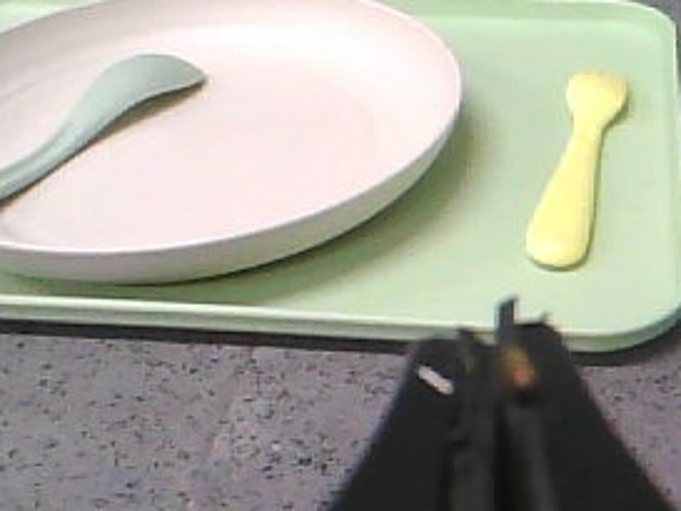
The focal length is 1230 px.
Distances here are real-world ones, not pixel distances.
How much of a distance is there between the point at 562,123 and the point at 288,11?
0.15 metres

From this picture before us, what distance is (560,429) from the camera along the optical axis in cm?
9.4

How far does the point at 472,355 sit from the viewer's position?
11.4 centimetres

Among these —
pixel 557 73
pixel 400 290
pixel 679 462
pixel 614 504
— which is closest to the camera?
pixel 614 504

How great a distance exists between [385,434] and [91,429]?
0.30 meters

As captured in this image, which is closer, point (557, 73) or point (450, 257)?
point (450, 257)

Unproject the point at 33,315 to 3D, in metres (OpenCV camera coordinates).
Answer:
(-0.099, 0.018, 0.422)

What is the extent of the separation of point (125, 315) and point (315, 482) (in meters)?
0.09

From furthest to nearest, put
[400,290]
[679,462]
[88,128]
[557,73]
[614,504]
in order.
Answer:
[557,73] > [88,128] > [400,290] > [679,462] > [614,504]

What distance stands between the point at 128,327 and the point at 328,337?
2.68 inches

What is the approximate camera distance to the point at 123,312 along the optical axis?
411 millimetres

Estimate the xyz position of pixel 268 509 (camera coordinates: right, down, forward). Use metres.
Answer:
(-0.019, 0.069, 0.354)

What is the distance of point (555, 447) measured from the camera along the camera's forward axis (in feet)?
0.30

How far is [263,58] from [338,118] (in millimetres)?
63

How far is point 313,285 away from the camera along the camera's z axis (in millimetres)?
431

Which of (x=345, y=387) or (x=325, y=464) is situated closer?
(x=325, y=464)

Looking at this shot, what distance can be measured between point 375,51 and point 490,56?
59 millimetres

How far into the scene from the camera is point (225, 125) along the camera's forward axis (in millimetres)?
524

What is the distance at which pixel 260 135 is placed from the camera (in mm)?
518

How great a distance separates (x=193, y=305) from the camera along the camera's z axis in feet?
1.33

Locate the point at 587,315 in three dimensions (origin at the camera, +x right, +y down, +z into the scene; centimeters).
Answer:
(8.1, 2.0, 40.5)

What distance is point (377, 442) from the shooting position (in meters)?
0.09
